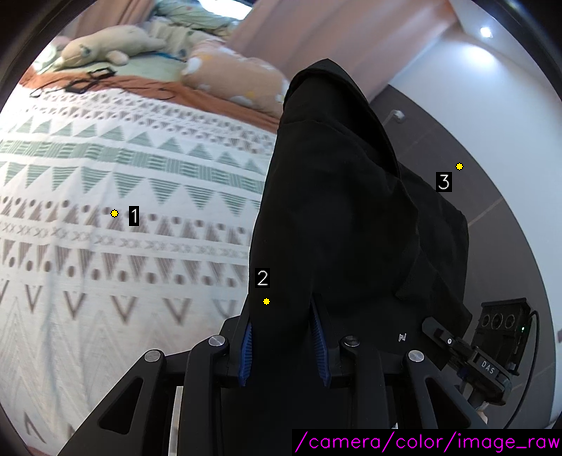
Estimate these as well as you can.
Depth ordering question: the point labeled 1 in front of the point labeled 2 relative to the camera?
no
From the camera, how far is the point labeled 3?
around 100.4cm
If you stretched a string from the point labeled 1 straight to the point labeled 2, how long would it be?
around 32.9cm
